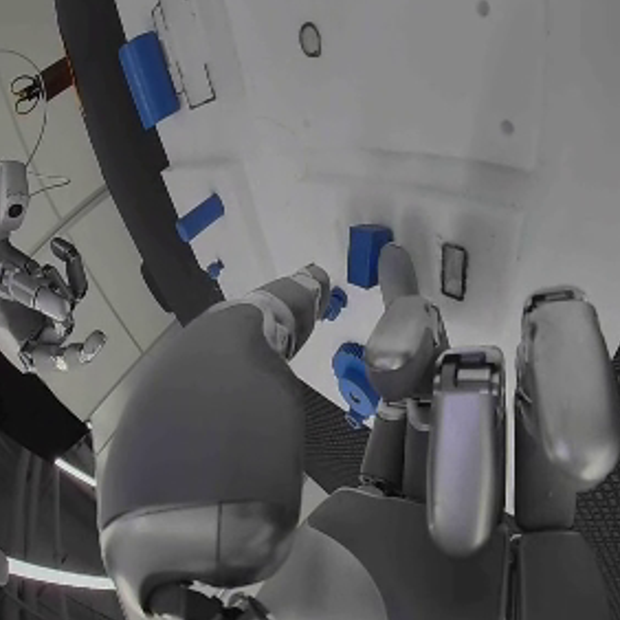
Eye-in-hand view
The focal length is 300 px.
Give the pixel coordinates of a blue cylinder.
146,82
